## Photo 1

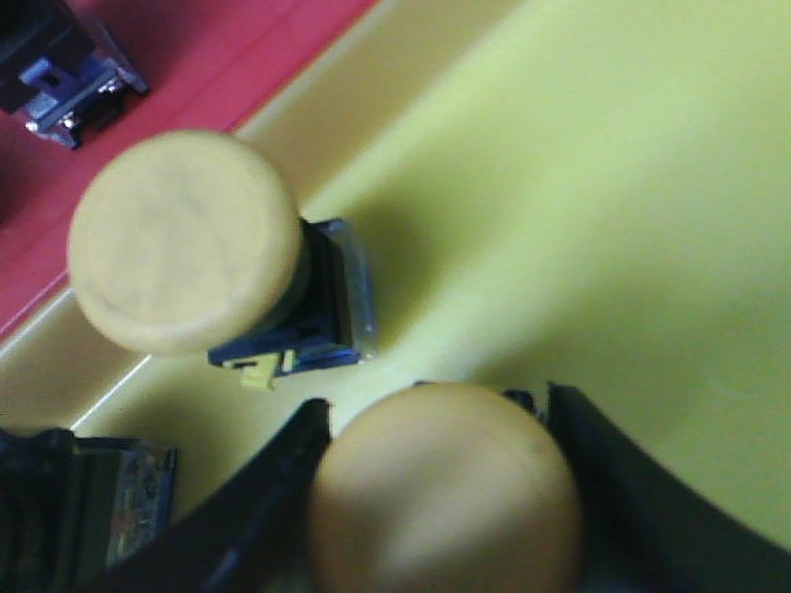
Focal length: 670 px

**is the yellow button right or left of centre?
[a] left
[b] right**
[a] left

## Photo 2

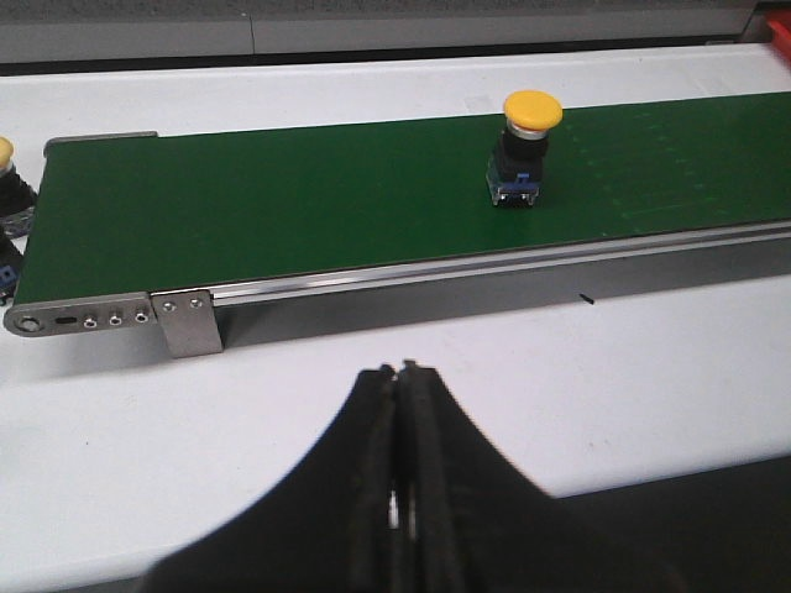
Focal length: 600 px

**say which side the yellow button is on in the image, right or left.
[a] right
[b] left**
[a] right

